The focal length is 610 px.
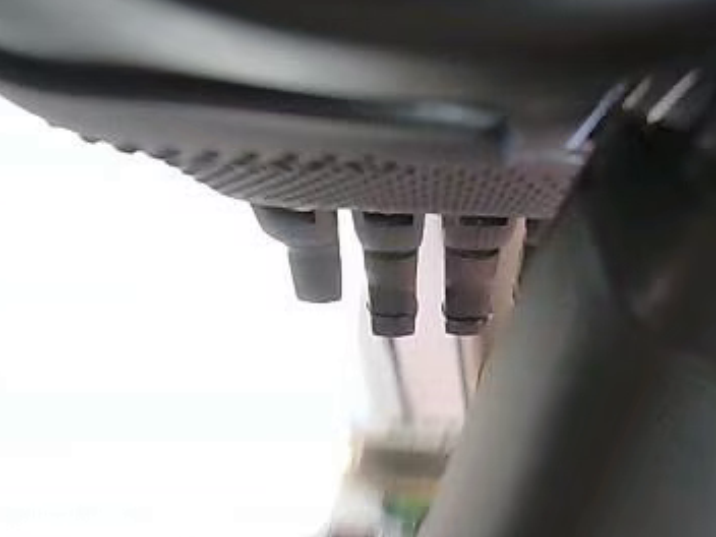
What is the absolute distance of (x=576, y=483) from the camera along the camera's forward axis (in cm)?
5.9

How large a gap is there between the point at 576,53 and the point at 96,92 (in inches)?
1.71

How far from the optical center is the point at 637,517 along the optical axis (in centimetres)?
5.6

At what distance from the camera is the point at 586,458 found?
5.8 centimetres

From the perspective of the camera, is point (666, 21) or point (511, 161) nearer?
point (666, 21)

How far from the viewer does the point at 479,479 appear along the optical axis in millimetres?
68

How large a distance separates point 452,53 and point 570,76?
1.0 cm

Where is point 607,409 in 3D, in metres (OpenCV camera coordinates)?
(0.024, 0.014, 0.057)

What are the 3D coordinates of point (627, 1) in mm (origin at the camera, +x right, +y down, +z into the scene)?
(20, -20, 48)

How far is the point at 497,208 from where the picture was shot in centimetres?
9.1

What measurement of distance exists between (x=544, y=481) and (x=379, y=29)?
0.045m

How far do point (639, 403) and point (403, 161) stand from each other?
3.8cm

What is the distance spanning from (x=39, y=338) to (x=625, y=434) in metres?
0.306

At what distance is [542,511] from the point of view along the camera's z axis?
0.061 m

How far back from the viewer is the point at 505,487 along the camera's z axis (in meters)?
0.064

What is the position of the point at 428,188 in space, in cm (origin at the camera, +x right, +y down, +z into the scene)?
(0.9, -1.0, 8.4)

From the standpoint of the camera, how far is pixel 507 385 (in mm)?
67

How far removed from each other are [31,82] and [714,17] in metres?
0.059

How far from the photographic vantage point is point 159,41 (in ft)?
0.195
